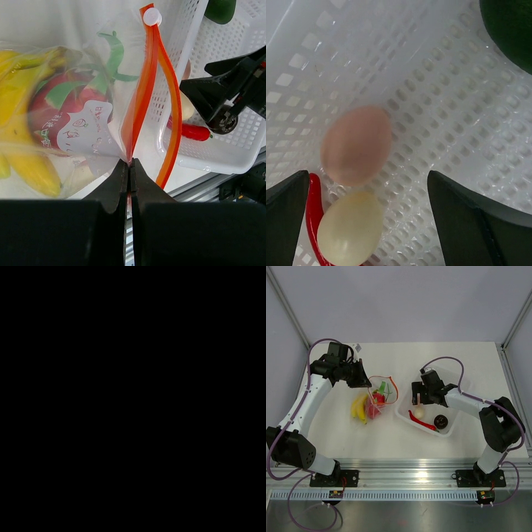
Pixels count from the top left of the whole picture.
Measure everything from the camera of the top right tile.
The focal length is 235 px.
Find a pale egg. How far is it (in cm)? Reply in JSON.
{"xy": [349, 228], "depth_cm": 16.7}
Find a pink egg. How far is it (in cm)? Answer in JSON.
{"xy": [356, 145], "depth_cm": 15.5}
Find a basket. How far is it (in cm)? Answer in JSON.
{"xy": [457, 131], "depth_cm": 17.6}
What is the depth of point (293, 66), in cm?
10.2
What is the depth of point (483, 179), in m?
0.180
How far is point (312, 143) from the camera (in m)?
0.173
